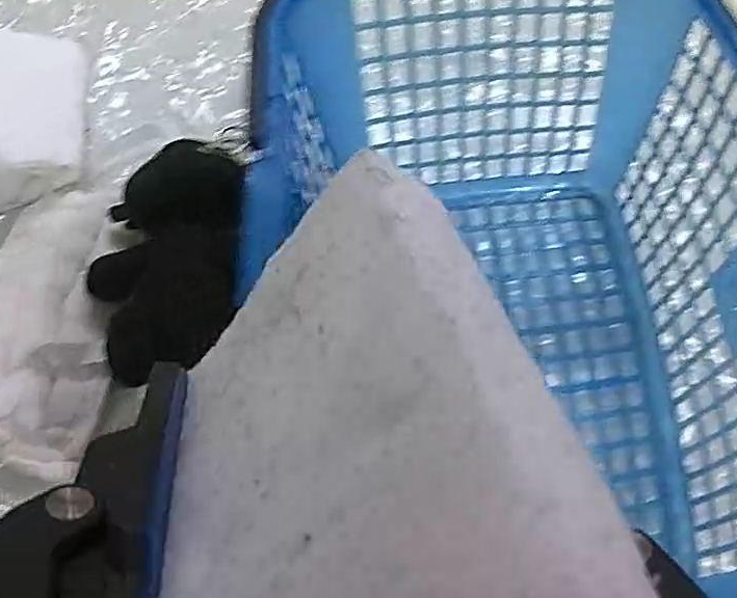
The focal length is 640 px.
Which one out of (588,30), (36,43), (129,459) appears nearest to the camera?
(129,459)

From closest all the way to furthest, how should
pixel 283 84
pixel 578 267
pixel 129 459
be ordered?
pixel 129 459 → pixel 283 84 → pixel 578 267

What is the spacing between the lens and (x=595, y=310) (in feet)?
0.926

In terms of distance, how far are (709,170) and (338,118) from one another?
153 millimetres

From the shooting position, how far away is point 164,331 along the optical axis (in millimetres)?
258

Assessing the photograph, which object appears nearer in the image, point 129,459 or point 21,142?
point 129,459

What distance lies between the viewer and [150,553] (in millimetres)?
77

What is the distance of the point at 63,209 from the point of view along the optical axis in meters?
0.329

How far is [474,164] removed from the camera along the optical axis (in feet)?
0.977

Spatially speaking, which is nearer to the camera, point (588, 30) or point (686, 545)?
point (686, 545)

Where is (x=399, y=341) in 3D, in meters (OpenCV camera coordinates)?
(0.004, 0.005, 0.082)

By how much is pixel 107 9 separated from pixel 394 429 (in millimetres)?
491

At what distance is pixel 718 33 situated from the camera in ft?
0.614

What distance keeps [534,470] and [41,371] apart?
10.56 inches

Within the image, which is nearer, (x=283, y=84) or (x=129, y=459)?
(x=129, y=459)

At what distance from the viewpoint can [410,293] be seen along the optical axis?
8.6cm

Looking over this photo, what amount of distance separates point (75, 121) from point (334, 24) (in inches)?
8.04

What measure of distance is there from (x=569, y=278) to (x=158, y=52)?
0.316m

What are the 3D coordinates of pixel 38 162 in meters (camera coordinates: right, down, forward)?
(-0.186, -0.076, 0.322)

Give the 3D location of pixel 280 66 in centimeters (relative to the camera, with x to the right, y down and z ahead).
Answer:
(-2.8, -7.7, 20.2)

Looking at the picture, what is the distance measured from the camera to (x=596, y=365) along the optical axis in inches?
10.58

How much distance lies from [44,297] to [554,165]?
26.1 centimetres

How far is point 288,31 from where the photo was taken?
0.709ft
